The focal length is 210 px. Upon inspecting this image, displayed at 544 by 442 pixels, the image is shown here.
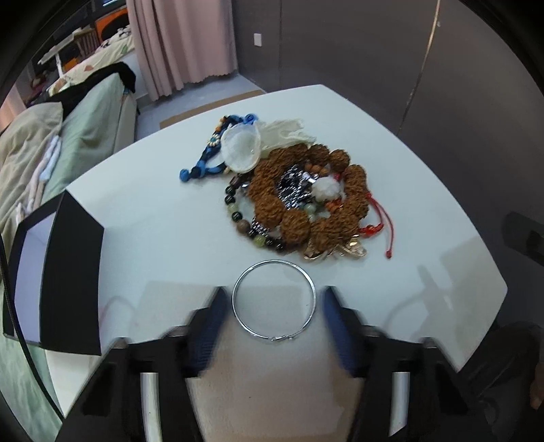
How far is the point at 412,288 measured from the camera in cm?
11.9

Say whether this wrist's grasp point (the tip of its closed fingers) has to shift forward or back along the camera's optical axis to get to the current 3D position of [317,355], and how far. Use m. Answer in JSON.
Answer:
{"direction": "back", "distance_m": 0.026}

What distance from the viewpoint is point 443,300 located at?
11.1 cm

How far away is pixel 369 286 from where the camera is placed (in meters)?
0.123

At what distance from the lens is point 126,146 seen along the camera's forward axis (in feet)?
2.123

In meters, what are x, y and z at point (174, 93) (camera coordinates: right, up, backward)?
(-0.770, 1.109, -1.210)

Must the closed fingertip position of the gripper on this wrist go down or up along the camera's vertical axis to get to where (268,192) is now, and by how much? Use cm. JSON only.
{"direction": "up", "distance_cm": 6.2}

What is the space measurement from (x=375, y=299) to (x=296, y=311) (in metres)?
0.051

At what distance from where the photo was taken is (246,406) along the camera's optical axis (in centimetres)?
9.1

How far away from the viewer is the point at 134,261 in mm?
135

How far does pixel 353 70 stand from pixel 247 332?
0.774 metres

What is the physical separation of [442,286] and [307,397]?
12.3 cm

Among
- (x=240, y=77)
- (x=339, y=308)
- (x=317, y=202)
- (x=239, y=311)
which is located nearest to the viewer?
(x=339, y=308)

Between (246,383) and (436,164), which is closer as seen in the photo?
(246,383)

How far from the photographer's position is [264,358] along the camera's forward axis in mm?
105

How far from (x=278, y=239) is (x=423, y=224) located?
0.121m

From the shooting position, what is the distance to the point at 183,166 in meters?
0.178

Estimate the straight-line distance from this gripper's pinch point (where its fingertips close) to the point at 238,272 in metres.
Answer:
0.025

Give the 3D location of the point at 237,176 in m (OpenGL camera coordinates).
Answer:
(-0.027, 0.045, -0.152)

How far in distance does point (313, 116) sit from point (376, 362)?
0.776ft

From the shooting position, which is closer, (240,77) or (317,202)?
(317,202)

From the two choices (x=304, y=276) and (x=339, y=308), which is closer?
(x=339, y=308)

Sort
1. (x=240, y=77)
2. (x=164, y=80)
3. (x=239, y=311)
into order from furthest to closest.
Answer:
1. (x=240, y=77)
2. (x=164, y=80)
3. (x=239, y=311)

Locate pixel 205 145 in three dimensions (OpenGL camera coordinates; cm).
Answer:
(-6.9, 9.3, -19.2)

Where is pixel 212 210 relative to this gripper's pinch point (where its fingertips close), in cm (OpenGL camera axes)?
(-4.6, 5.4, -2.3)

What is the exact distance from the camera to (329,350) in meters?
0.106
